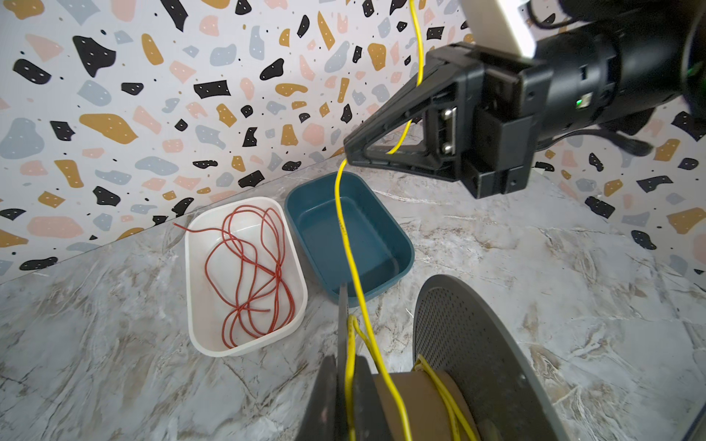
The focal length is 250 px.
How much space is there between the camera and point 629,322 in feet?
1.38

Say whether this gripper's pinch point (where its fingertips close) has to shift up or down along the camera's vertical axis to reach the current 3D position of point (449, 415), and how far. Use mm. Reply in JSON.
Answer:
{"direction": "down", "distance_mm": 31}

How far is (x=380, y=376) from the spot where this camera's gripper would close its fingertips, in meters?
0.04

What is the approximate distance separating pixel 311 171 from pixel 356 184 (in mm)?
147

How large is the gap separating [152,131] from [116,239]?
0.781 feet

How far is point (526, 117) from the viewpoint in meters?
0.13

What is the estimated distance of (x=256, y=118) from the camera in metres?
0.49

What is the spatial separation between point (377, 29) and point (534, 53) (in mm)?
462

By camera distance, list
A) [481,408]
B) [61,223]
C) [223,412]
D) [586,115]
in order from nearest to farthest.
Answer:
1. [481,408]
2. [586,115]
3. [223,412]
4. [61,223]

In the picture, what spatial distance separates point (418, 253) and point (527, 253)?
0.22 metres

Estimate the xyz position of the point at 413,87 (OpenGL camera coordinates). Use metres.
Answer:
(0.042, 0.088, -0.160)

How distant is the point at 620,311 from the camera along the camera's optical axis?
0.43 metres

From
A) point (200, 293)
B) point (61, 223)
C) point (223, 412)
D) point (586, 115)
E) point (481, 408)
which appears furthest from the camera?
point (61, 223)

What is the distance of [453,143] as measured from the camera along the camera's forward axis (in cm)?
16.1

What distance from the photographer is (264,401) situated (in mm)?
347

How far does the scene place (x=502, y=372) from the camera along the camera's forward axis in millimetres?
96

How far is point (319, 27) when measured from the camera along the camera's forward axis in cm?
44.0

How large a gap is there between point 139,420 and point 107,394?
0.06 m

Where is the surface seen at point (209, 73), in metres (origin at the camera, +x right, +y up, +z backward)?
(-0.225, 0.240, -0.400)

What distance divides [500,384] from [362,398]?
0.203 ft

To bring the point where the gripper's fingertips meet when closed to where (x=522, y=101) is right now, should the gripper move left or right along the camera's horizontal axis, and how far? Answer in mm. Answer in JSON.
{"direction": "right", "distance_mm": 88}

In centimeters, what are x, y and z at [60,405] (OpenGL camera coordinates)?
(-39.5, -22.1, -33.8)

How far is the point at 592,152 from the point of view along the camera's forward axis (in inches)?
22.43

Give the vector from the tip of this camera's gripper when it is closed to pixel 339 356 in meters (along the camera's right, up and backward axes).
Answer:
(-0.002, 0.010, 0.006)

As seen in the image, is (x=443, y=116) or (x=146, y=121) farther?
(x=146, y=121)

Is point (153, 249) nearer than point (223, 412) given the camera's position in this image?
No

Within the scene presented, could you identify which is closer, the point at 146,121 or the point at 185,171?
the point at 146,121
